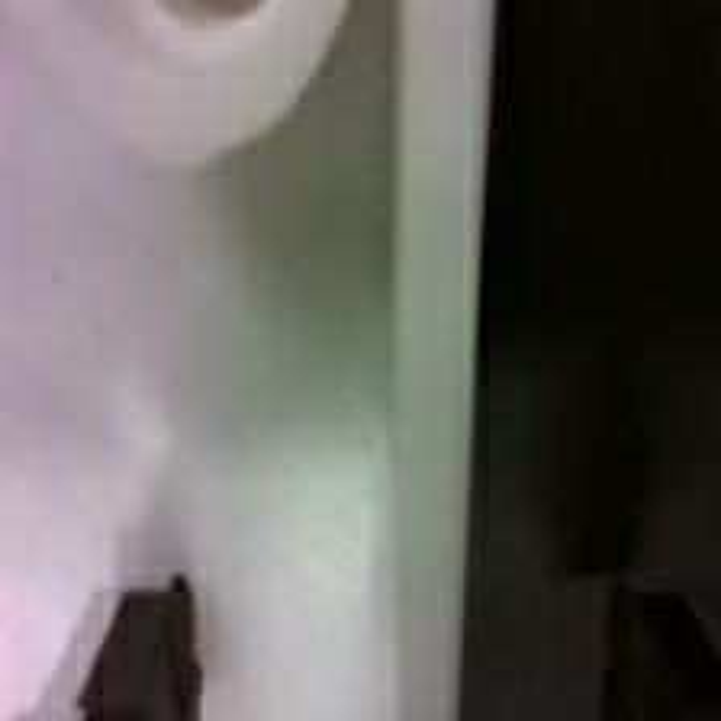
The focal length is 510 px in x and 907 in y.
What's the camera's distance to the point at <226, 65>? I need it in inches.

2.6 in

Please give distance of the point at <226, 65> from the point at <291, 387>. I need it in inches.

1.1 in

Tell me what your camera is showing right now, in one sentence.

A blurry close-up shows a pale surface with a white ring-shaped object at the top left, a pale upright strip near the middle, a very dark area on the right, and dark gripper tips at the bottom.

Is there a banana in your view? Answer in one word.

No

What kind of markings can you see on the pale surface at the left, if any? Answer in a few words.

A few tiny dark specks

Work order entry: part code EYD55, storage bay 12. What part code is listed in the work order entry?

The part code listed is EYD55.

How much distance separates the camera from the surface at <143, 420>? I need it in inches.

3.2 in

